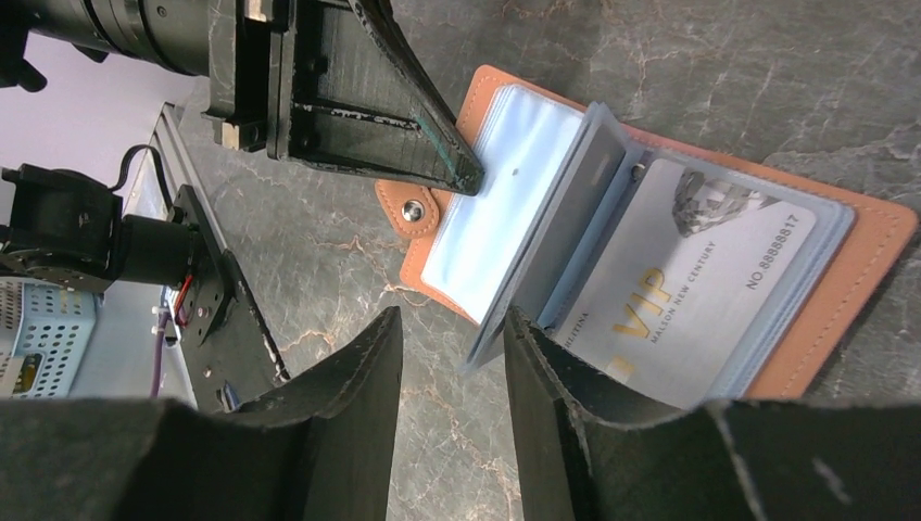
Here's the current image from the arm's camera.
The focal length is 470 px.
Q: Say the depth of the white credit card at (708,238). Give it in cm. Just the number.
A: 15.3
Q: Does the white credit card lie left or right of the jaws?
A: right
